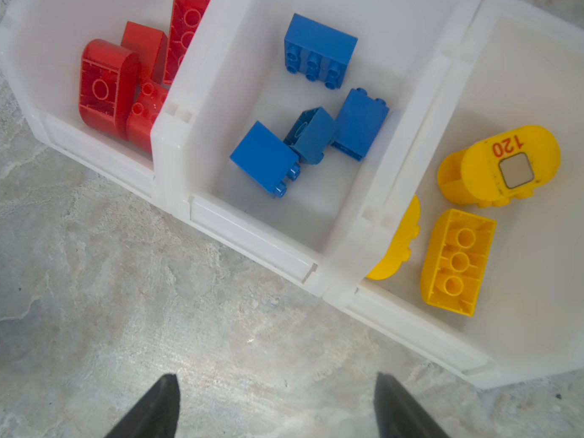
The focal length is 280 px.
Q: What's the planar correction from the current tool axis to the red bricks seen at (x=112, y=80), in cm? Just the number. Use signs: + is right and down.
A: -11.9, -8.5
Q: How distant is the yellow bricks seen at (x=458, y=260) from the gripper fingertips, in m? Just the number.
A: 0.170
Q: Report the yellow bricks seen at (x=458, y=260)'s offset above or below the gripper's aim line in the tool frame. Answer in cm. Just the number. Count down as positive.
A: 2.2
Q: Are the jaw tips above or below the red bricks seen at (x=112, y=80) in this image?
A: below
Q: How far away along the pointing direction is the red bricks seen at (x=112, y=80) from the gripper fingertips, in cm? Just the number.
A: 17.6
